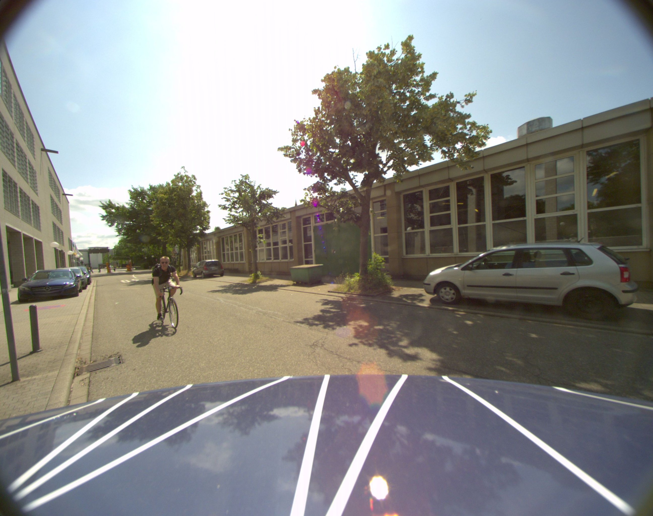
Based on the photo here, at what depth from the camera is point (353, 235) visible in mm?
13304

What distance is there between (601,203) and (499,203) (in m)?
8.38

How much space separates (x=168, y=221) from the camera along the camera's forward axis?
23.0m

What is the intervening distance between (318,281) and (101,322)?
26.4 ft

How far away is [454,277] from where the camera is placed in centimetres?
577

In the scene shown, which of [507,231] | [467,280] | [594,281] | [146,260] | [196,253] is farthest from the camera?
[146,260]

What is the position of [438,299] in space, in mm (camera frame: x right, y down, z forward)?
(2959, 1031, 6104)

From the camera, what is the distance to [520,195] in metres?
21.1

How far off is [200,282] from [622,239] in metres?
21.7

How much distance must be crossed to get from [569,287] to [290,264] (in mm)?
15227

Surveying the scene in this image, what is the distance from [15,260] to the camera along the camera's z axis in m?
19.5

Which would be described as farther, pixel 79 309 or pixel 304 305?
pixel 79 309

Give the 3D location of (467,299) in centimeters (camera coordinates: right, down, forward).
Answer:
(340, 95, 559)

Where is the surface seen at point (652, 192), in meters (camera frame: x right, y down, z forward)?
(8.23, -1.72, 5.81)

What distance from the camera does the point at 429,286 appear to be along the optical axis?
20.5ft

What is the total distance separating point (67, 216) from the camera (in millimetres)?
52766

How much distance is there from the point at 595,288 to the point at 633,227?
4.51m

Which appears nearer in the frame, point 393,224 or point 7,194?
point 393,224

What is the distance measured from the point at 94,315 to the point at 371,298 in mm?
9402

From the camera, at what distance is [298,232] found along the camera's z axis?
16.4 meters

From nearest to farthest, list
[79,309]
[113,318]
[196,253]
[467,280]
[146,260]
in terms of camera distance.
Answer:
[467,280], [113,318], [79,309], [196,253], [146,260]

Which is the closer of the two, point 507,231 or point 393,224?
point 507,231

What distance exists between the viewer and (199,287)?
14.3m
